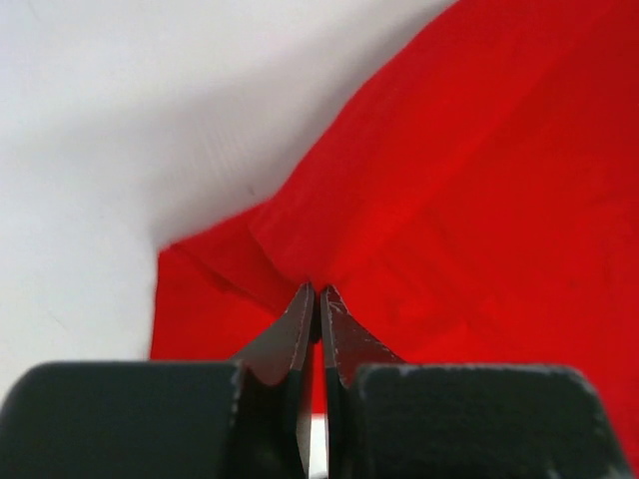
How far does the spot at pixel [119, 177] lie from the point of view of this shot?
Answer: 11.3 inches.
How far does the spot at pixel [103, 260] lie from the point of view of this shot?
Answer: 11.8 inches.
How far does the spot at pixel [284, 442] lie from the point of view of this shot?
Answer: 2.3 inches.
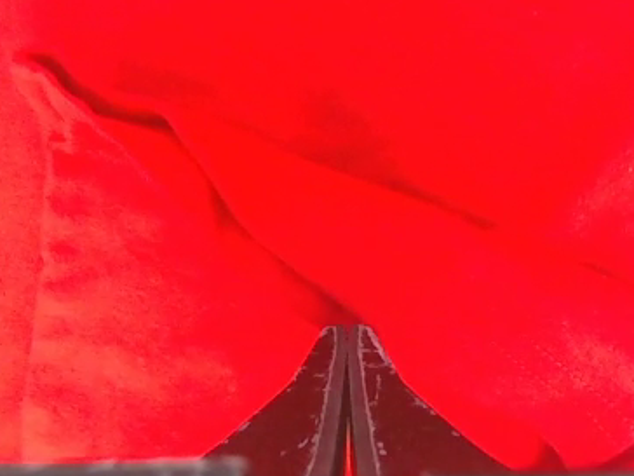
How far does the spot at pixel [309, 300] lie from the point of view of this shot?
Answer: 6.5 inches.
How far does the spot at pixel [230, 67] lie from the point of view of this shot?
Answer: 6.0 inches.
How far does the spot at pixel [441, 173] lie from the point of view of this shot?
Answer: 6.1 inches.
